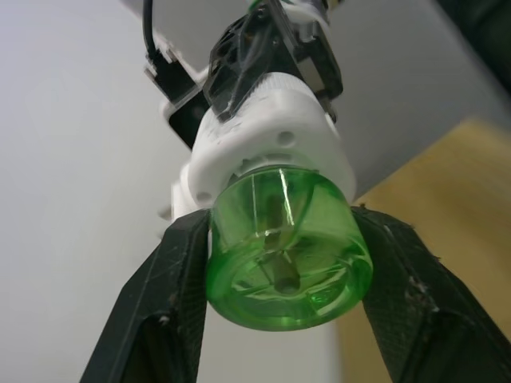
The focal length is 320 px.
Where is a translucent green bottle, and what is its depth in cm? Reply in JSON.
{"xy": [290, 267], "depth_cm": 7.9}
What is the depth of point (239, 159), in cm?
9.8
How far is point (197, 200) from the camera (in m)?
0.11
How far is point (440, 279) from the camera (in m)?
0.06
